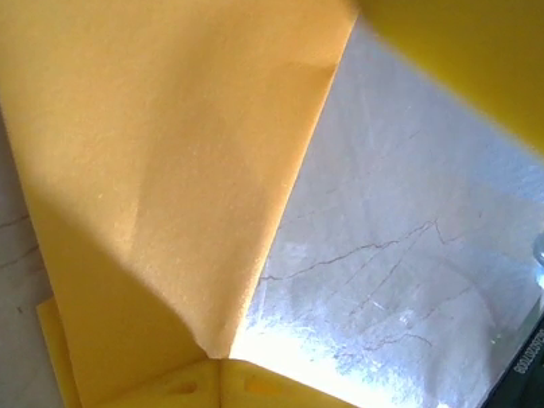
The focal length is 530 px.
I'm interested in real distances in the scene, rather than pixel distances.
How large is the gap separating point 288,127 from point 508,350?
0.28 meters

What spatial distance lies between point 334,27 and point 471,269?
0.473ft

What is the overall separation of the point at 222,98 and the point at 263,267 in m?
0.04

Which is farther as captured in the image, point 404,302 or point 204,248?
point 404,302

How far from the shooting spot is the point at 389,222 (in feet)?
0.44

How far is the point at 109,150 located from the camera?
6.0 centimetres

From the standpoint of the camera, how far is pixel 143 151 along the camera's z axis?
0.06m

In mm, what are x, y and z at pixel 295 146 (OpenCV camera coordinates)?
(4, -10, 88)

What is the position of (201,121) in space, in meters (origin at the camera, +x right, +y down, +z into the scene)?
(-0.009, -0.011, 0.070)

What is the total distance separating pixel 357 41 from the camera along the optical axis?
0.322 ft

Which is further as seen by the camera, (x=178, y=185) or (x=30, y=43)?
(x=178, y=185)

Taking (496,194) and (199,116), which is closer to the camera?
(199,116)

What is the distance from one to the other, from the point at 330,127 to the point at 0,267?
6.4 cm

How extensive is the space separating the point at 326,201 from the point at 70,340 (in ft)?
0.19

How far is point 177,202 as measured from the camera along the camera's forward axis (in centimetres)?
7.1

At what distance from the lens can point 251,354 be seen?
10.4 cm

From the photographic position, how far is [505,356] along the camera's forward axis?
310mm

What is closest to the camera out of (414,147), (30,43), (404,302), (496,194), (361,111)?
(30,43)

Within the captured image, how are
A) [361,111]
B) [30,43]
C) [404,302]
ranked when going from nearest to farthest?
1. [30,43]
2. [361,111]
3. [404,302]

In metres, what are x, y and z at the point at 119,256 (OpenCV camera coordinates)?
(-0.020, 0.007, 0.067)

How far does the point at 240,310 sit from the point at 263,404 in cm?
2.0

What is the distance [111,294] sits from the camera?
6.8 centimetres

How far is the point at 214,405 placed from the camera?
7.4 centimetres
